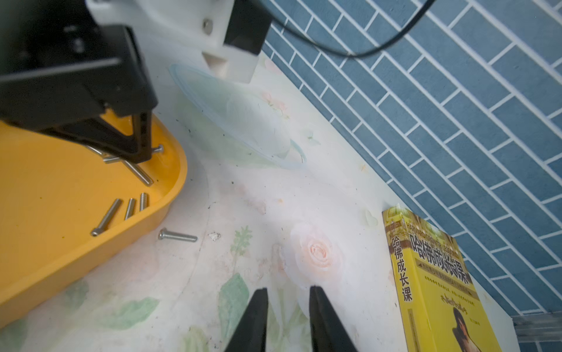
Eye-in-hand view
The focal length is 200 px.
Relative to my gripper, is the box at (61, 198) on the left or the right?
left
The tray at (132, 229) is to the right of the end effector, true?
no
how far forward must the claw go to be level with the box
Give it in inches. Number only.
3.3
